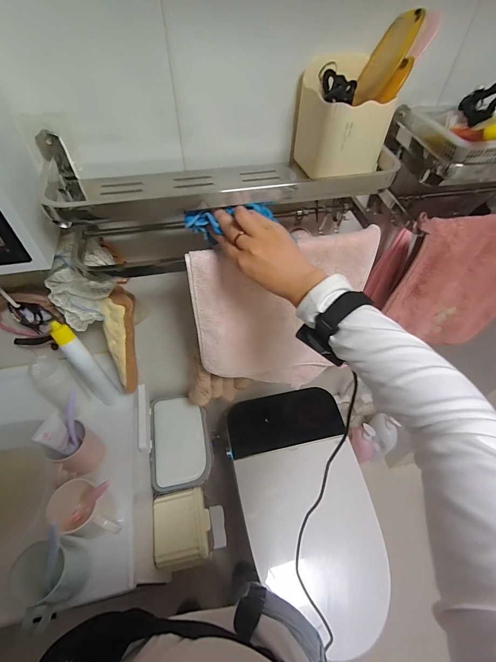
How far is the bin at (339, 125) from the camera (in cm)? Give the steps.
Opposite edges: (344, 53), (344, 177)
Real size ≈ 16.7 cm
Apparent size = 177 − 53 = 124 px
Focal length ≈ 310 px
Distance from the camera = focal length × real size / apparent size = 310 × 16.7 / 124 = 41.8 cm
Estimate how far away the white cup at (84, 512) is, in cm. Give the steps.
Opposite edges: (46, 519), (123, 519)
Real size ≈ 13.1 cm
Apparent size = 123 − 46 = 77 px
Distance from the camera = focal length × real size / apparent size = 310 × 13.1 / 77 = 52.7 cm
